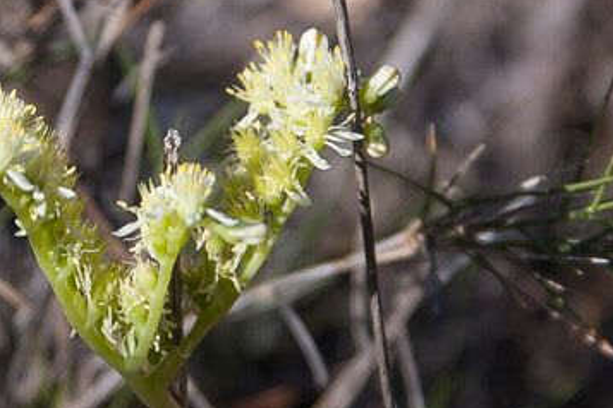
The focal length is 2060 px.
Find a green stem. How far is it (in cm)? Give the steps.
Pixel: (153, 314)
Edges: (134, 371), (177, 251)
Size in the image = sqrt((177 - 134)^2 + (371 - 251)^2) = 127 px
Physical size: about 1.5 cm
Depth = focal length * physical size / size in the image = 2060 * 1.5 / 127 = 24.3 cm
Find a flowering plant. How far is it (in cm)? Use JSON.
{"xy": [165, 246], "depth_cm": 23.3}
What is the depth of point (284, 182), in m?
0.239
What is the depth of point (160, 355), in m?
0.244
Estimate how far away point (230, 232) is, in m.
0.233
